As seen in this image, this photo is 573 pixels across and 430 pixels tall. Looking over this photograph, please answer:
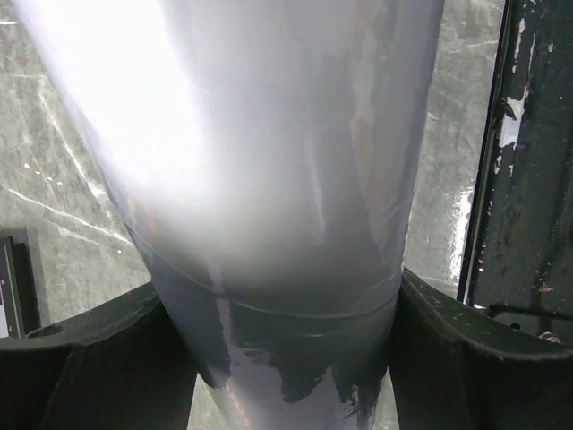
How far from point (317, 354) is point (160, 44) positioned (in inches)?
2.52

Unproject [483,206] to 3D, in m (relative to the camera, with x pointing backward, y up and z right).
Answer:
(-0.239, 0.006, 0.127)

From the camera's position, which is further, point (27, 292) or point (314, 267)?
point (27, 292)

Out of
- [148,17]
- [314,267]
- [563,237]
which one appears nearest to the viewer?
[148,17]

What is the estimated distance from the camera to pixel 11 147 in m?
0.303

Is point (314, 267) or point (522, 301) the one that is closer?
point (314, 267)

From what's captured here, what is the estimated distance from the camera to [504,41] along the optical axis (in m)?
0.226

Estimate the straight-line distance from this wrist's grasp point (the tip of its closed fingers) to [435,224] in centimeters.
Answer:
13.6

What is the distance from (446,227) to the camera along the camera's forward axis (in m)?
0.246

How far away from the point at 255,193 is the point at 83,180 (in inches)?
10.97

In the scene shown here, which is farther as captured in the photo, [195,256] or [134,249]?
[134,249]

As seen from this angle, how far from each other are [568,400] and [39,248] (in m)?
0.347

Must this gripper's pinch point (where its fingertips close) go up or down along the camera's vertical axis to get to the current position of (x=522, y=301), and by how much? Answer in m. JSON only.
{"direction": "down", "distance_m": 0.038}

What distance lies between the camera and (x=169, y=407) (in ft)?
0.342

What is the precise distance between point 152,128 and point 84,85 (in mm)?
11

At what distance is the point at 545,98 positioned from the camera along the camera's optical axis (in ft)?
0.735

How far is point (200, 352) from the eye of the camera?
92 mm

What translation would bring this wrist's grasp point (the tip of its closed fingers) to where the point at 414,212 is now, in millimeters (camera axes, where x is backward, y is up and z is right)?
(-100, 20, 80)

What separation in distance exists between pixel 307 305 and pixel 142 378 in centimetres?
4.4

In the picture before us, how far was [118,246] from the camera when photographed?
295 mm

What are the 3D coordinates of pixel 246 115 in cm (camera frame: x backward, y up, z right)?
(-5.1, 1.3, -0.5)

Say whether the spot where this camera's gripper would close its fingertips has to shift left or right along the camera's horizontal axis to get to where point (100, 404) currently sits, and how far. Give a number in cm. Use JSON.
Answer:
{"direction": "left", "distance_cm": 3.8}

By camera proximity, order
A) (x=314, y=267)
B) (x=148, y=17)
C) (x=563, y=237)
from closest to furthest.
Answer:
(x=148, y=17) < (x=314, y=267) < (x=563, y=237)

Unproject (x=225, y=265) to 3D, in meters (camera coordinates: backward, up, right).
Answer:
(-0.065, -0.008, -0.010)

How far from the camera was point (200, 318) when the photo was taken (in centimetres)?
7.9

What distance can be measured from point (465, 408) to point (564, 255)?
0.221 metres

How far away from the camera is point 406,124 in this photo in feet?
0.196
